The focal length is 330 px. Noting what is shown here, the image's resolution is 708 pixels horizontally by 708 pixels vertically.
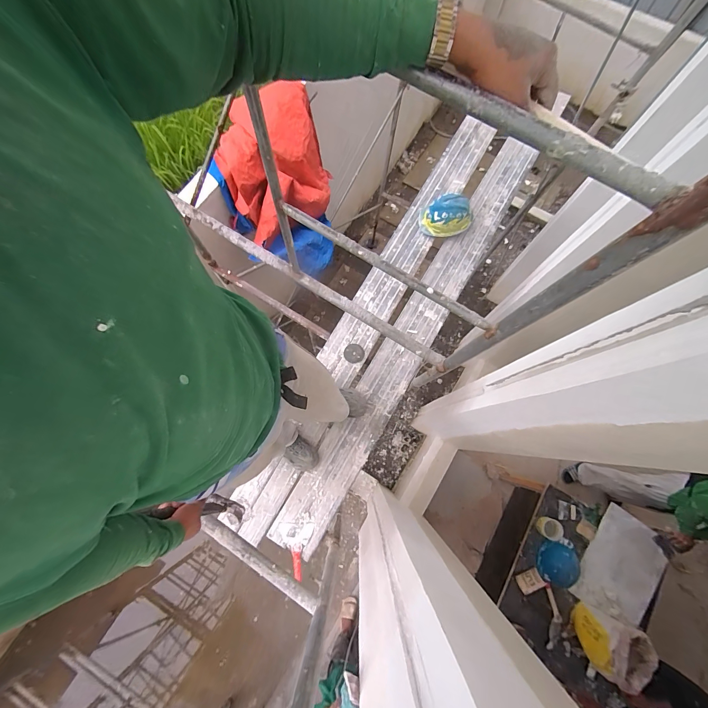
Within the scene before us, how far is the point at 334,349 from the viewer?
1567 mm

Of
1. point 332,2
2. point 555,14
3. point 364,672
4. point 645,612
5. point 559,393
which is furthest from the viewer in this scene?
point 645,612

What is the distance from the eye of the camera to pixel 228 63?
0.324m

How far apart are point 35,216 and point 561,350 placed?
1030mm

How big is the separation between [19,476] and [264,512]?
135.0 centimetres

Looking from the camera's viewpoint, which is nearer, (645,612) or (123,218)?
(123,218)

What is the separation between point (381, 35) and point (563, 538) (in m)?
2.554

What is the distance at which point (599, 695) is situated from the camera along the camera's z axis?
1812mm

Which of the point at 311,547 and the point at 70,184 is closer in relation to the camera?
the point at 70,184

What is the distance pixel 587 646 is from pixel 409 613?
5.841 feet

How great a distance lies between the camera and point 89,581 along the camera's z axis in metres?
0.402

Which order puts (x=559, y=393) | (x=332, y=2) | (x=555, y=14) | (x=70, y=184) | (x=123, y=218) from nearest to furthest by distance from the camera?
1. (x=70, y=184)
2. (x=123, y=218)
3. (x=332, y=2)
4. (x=559, y=393)
5. (x=555, y=14)

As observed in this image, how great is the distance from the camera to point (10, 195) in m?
0.155

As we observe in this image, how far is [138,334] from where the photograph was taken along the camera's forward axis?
8.72 inches

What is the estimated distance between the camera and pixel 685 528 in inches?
75.60

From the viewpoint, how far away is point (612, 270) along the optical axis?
1.405 ft

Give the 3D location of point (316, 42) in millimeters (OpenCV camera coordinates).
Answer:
(-38, -316, 331)

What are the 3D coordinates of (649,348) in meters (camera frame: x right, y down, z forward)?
(0.510, -0.009, 0.563)

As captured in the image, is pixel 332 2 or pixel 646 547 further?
pixel 646 547

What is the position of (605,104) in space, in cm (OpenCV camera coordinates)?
(124.8, -123.7, 161.4)

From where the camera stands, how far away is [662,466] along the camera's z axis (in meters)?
0.814

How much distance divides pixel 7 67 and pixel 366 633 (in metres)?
1.676

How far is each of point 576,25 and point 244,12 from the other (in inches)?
83.40
